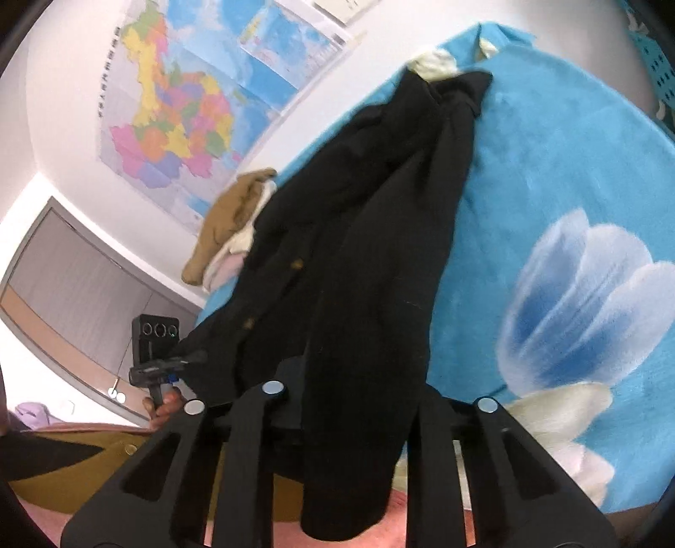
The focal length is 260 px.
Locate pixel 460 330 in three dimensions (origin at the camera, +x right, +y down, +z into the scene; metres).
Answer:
(0.063, 0.031, 0.122)

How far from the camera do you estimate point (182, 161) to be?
66.8 cm

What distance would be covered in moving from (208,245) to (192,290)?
122.7cm

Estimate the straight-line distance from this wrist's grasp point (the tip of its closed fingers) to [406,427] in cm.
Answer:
6.8

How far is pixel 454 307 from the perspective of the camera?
132 millimetres

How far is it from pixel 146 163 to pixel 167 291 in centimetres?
102.6

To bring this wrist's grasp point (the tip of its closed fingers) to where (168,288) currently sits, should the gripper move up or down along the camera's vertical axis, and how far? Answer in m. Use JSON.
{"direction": "down", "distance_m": 0.081}

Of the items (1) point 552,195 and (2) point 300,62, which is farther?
(2) point 300,62

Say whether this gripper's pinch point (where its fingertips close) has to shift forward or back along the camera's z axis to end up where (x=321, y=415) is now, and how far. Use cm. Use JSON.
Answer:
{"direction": "back", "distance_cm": 6.0}

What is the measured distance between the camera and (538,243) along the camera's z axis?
0.105 meters

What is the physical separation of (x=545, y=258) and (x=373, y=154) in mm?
197

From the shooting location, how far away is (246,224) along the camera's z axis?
0.525 metres

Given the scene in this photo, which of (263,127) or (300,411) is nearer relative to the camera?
(300,411)

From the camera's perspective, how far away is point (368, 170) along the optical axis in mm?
252

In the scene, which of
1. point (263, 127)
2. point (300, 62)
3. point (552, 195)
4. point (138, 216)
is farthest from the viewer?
point (138, 216)

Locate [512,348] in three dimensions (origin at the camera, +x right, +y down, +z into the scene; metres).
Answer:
(0.078, 0.035, 0.094)

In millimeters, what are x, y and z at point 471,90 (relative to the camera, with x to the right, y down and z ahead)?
(135, -183, 191)

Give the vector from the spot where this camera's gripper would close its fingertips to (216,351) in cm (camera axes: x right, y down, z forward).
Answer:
(-14.4, 5.8, 14.1)

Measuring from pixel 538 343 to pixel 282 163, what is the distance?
2.201ft

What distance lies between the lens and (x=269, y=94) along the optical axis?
468 millimetres

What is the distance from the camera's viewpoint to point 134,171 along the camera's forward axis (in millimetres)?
727

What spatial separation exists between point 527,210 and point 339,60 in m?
0.474

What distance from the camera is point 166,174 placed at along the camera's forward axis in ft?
2.371

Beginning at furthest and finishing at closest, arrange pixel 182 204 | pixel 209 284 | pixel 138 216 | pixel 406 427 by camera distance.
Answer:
pixel 138 216 > pixel 182 204 > pixel 209 284 > pixel 406 427

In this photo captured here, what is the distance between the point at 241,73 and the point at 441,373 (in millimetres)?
639

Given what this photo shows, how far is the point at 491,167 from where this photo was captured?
0.517 ft

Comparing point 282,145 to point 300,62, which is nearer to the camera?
point 300,62
